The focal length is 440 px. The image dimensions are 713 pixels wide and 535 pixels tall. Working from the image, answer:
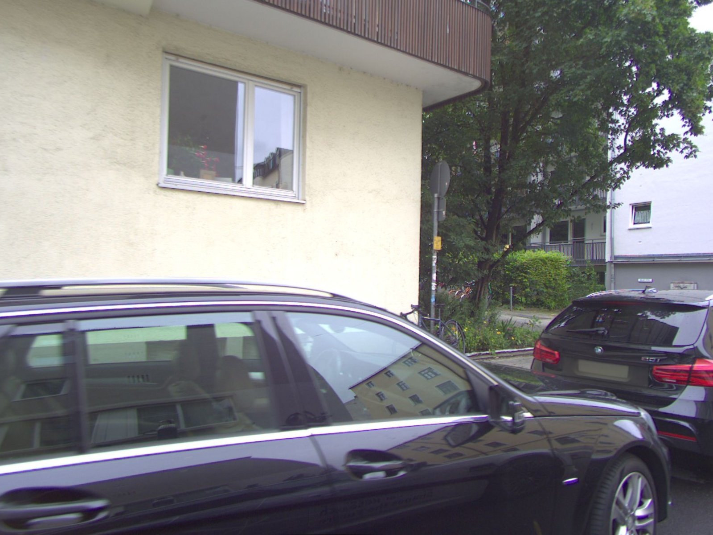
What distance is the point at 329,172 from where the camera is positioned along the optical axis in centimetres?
610

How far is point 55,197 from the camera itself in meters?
4.34

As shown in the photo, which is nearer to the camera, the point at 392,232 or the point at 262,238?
the point at 262,238

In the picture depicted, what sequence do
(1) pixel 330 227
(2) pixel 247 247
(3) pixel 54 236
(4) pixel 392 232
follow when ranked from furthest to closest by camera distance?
(4) pixel 392 232
(1) pixel 330 227
(2) pixel 247 247
(3) pixel 54 236

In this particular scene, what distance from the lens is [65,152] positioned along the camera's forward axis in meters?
4.37

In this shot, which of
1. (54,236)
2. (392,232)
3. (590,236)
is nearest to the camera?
(54,236)

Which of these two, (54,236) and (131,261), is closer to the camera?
(54,236)

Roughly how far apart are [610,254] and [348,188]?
17.9m

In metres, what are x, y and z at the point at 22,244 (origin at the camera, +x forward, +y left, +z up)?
(4.18, 3.32, 0.22)

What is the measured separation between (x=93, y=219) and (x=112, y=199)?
28cm

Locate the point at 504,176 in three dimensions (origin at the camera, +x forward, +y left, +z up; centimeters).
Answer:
(850, -280, 166)

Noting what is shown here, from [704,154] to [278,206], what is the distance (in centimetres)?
1880

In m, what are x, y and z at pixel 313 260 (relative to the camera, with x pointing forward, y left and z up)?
(5.99, 0.60, 0.09)

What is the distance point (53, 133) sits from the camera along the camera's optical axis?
4349mm

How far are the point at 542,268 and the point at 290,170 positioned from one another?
15605mm

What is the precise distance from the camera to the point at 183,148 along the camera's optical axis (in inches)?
209

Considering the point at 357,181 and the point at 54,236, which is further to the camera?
the point at 357,181

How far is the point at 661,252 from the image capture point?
1858 centimetres

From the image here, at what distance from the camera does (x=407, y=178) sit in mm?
6904

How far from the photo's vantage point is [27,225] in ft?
13.7

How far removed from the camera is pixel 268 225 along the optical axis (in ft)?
18.5

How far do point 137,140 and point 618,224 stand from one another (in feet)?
67.8

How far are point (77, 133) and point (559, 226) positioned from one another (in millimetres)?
27330
